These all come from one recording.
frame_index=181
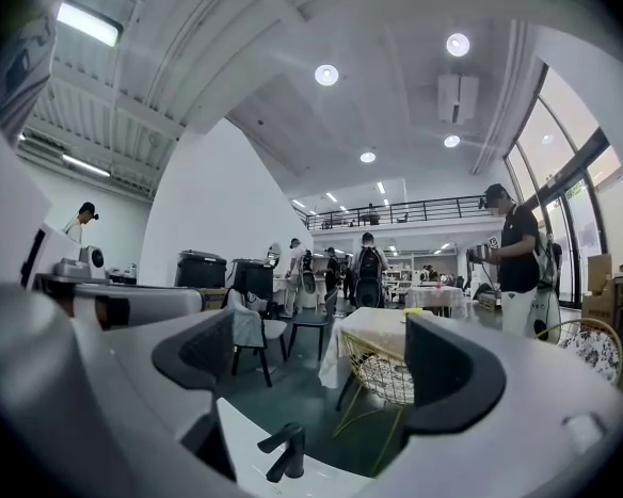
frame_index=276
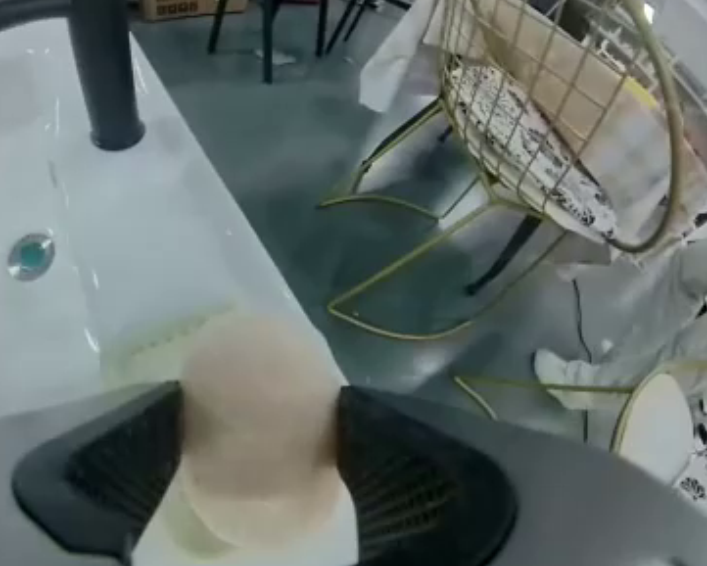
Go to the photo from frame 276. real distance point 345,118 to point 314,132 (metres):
0.19
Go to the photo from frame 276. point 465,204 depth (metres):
1.21
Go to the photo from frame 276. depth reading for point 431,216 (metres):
1.09
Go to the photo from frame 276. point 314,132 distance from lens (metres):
0.99
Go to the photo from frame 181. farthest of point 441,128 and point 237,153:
point 441,128
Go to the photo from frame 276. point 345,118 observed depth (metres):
1.10
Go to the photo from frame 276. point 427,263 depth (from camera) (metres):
1.00
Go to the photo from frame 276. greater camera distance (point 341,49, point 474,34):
point 341,49
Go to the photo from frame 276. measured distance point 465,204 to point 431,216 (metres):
0.23
